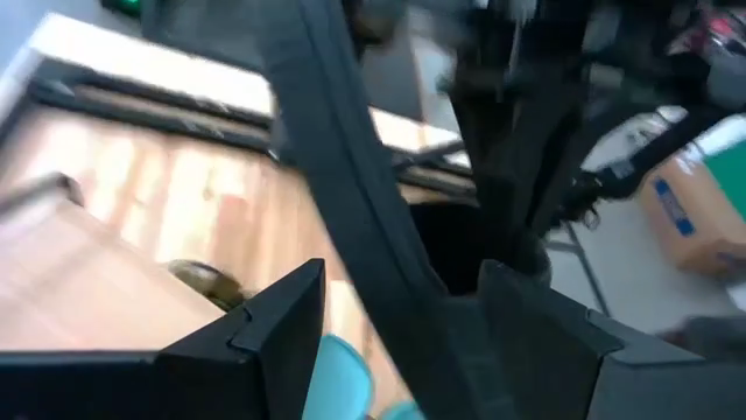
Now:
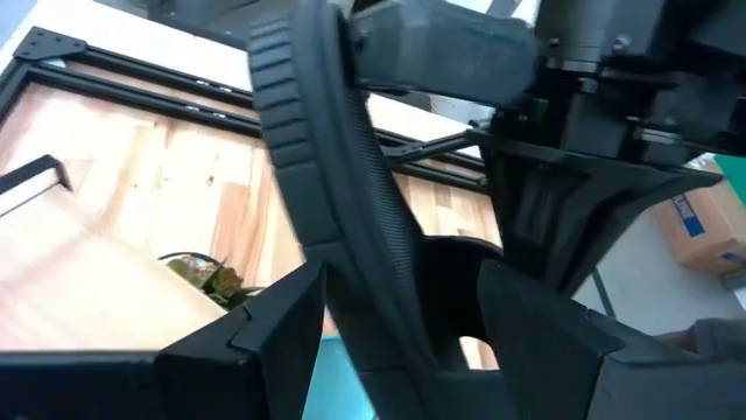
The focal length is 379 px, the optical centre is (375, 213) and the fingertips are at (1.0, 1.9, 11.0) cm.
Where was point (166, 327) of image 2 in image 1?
[169, 329]
